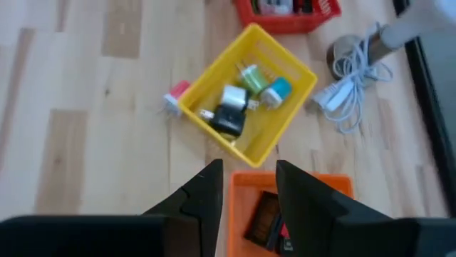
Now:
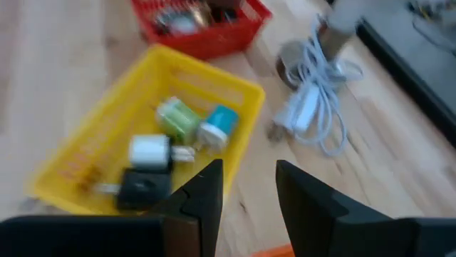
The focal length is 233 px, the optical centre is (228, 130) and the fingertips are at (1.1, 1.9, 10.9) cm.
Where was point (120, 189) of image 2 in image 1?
[213, 116]
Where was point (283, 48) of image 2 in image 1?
[338, 39]
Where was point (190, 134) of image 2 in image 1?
[258, 93]
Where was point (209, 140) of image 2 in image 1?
[268, 99]
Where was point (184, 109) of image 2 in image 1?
[258, 73]
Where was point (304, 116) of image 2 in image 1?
[335, 100]
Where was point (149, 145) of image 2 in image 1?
[234, 94]
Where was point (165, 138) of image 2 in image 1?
[245, 92]
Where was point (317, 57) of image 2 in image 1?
[361, 60]
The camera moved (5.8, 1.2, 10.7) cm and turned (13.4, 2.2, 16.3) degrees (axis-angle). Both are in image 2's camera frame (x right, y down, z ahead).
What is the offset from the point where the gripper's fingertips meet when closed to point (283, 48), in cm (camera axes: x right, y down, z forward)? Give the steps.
In image 1: (338, 39)
Lens distortion: small
With the camera's turn undone = (338, 39) rotated by (-13.4, -2.2, -16.3) degrees = (300, 75)
Disparity in y = 75 - 48 = 27 px
Pixels from centre = 75 - 130 = -55 px
Depth = (focal length * move down - pixels from centre * move ahead) / disparity = (233 * 1.2 - (-55) * 10.7) / 27 = (279.6 - (-588.5)) / 27 = 868.1 / 27 = 32.2 cm
Right of the camera = (x - centre x) * depth / focal length = (283 - 228) * 32.2 / 233 = 7.6 cm
Down from the camera = (y - centre y) * depth / focal length = (48 - 130) * 32.2 / 233 = -11.3 cm
From the fingertips = (right, down, depth) - fingertips = (7.6, -11.3, 32.2) - (1.1, 1.9, 10.9) = (6.5, -13.2, 21.3) cm
Between the fingers? no
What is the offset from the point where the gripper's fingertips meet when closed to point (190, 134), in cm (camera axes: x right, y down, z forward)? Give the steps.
In image 1: (258, 93)
Lens distortion: small
With the camera's turn undone = (258, 93) rotated by (-13.4, -2.2, -16.3) degrees = (245, 142)
Disparity in x = 245 - 190 = 55 px
Pixels from centre = 245 - 228 = 17 px
Depth = (focal length * move right - pixels from centre * move ahead) / disparity = (233 * 5.8 - 17 * 10.7) / 55 = (1351.4 - 181.9) / 55 = 1169.5 / 55 = 21.3 cm
Right of the camera = (x - centre x) * depth / focal length = (190 - 228) * 21.3 / 233 = -3.5 cm
Down from the camera = (y - centre y) * depth / focal length = (134 - 130) * 21.3 / 233 = 0.4 cm
From the fingertips = (right, down, depth) - fingertips = (-3.5, 0.4, 21.3) - (1.1, 1.9, 10.9) = (-4.6, -1.5, 10.4) cm
Between the fingers? no
